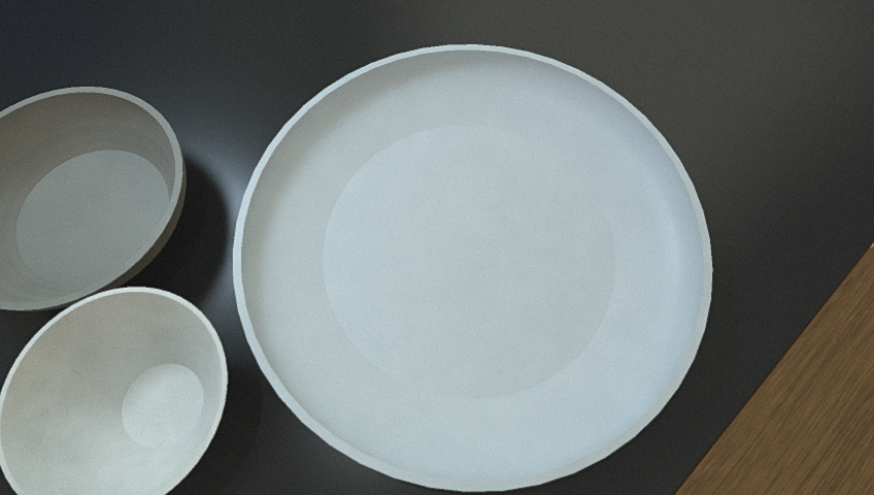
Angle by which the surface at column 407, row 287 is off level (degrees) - 0 deg
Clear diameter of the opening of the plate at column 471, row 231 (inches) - 9.4 in
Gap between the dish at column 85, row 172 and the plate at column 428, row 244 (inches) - 1.2 in
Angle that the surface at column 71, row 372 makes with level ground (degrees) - 59 deg
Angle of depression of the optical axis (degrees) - 69 deg
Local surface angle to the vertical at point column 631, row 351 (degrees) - 70 deg
